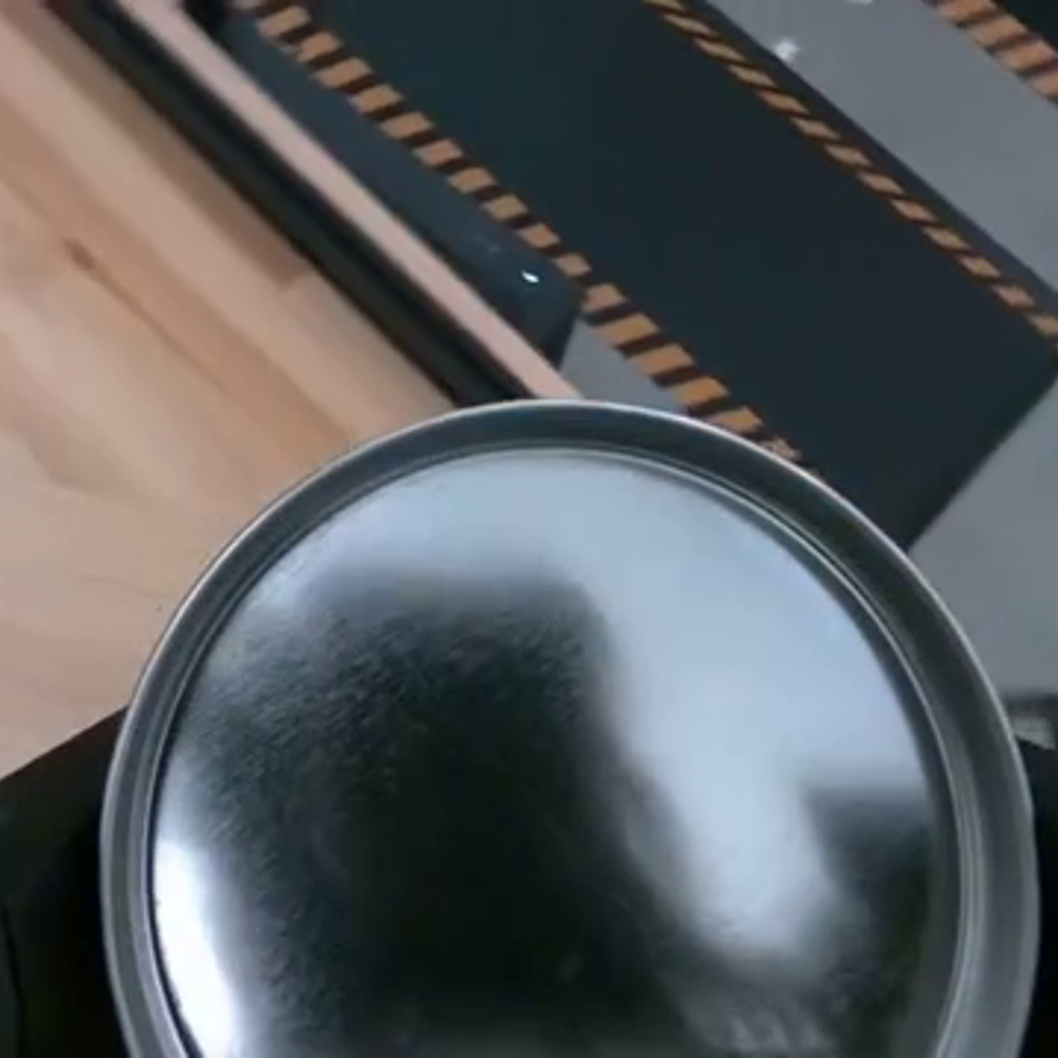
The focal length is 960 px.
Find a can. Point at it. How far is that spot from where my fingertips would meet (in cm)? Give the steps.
Where the fingertips would meet: pixel (529, 696), depth ≈ 10.9 cm
Can: pixel (568, 745), depth ≈ 7.2 cm
Forward = object depth − fingertip depth = 7.2 − 10.9 = -3.7 cm
Right of the fingertips ≈ -0.1 cm
Down from the fingertips ≈ -0.3 cm
Distance = √(forward² + right² + down²) = √((-3.7)² + (-0.1)² + (-0.3)²) = 3.7 cm
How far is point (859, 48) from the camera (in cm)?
151.7
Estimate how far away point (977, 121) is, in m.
1.497
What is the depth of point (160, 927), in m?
0.071
